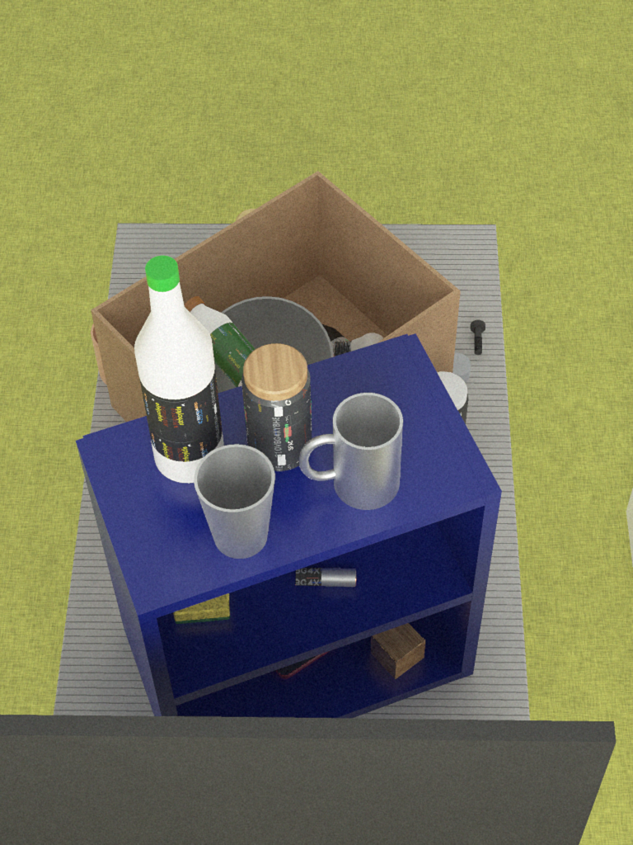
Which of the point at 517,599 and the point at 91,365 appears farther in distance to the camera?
the point at 91,365

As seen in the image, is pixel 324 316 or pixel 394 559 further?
pixel 324 316

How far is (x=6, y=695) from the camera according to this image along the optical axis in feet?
9.44

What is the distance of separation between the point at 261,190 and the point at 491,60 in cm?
75.0

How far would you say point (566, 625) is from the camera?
294.4 cm

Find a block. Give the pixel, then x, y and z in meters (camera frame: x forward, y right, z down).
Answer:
(398,649), at (1.878, 0.103, 0.285)

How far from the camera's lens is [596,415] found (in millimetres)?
3239

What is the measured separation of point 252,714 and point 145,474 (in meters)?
0.44

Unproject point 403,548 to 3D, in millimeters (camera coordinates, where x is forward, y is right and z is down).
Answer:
(1778, 104, 150)

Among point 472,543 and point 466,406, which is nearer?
point 472,543

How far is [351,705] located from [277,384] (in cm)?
57.0

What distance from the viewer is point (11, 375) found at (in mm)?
3327

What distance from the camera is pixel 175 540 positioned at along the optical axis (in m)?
1.55

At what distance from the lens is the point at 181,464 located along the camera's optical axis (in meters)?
1.56

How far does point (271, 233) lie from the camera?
216.7 cm

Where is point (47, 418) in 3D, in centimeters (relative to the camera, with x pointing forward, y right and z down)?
(325.7, -58.8, -0.8)

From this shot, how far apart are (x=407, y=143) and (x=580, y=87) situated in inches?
19.44

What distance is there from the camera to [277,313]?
2.08 meters

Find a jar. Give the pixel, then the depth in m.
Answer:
(277, 403), 1.493 m
